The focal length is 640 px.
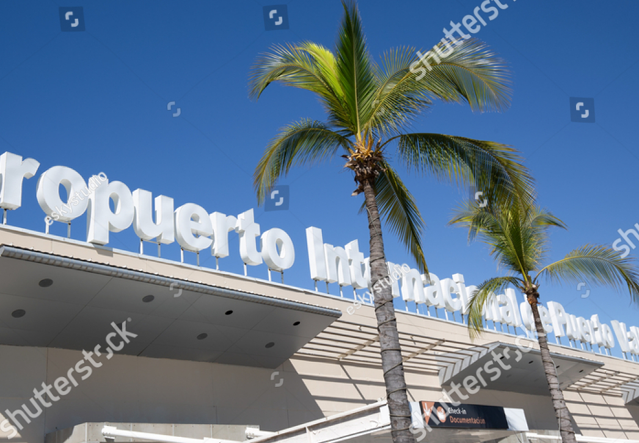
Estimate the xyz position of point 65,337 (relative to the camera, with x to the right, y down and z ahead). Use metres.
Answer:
(-7.42, 3.40, 18.12)

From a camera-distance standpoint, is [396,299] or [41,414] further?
[396,299]

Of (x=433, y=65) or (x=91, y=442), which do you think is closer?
(x=433, y=65)

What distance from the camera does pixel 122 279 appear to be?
54.0ft

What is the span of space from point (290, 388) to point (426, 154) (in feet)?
47.7

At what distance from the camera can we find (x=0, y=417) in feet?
54.9

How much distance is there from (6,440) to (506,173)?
1442 centimetres

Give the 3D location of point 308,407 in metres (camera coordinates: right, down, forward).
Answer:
(-0.46, 7.35, 25.23)

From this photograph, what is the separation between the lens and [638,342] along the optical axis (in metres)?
50.9

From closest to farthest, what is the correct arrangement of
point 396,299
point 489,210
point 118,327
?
point 489,210 → point 118,327 → point 396,299

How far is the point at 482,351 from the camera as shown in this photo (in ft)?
103

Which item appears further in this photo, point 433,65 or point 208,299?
point 208,299

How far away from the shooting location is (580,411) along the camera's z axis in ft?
136

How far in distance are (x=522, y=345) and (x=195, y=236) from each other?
2012 cm

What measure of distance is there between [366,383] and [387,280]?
17.9 meters

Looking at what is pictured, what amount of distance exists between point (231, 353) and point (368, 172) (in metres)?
12.1

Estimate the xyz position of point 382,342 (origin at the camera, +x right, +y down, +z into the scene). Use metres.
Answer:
(1.09, 2.11, 11.20)

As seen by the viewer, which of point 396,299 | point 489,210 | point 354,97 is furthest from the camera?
point 396,299

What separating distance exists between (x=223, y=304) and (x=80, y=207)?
5.52 m

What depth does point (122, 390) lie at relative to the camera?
64.3 feet

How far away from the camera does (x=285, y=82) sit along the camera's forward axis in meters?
13.1

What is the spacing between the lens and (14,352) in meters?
17.6

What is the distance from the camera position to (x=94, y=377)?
19.1 meters
